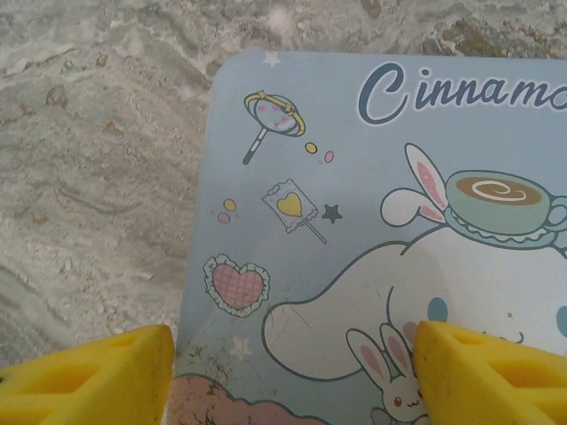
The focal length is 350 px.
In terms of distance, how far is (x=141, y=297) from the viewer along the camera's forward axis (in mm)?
174

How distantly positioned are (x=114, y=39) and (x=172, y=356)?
0.671 feet

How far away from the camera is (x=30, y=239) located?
0.184 meters

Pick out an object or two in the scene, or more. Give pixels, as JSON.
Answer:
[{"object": "pale blue cartoon tin", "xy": [355, 178]}]

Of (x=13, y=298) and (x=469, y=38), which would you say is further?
(x=469, y=38)

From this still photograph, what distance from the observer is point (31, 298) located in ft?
0.576

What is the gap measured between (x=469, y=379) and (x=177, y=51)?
0.218 meters

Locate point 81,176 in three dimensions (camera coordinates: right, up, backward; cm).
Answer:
(-11.4, 2.0, -19.1)

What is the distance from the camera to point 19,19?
0.221 m

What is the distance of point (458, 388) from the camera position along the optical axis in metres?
0.071

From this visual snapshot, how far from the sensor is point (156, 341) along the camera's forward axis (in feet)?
0.273

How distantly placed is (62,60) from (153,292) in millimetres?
156

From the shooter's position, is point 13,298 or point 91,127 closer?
point 13,298

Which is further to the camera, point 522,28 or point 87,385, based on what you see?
point 522,28

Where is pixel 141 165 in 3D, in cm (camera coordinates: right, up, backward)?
(-8.1, 2.7, -19.2)

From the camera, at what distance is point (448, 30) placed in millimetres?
205

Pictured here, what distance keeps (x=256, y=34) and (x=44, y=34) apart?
0.135 m

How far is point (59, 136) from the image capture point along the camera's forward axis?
0.651 ft
